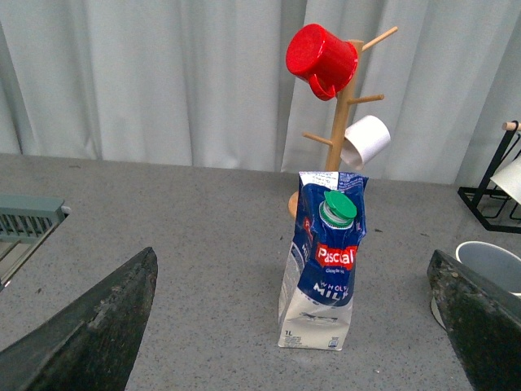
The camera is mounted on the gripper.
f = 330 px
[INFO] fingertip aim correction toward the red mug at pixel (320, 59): 6.3 cm to the right and 1.9 cm up.
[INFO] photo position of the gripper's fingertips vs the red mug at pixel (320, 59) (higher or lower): Lower.
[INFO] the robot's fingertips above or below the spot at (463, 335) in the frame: Above.
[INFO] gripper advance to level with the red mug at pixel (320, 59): 34.7 cm.
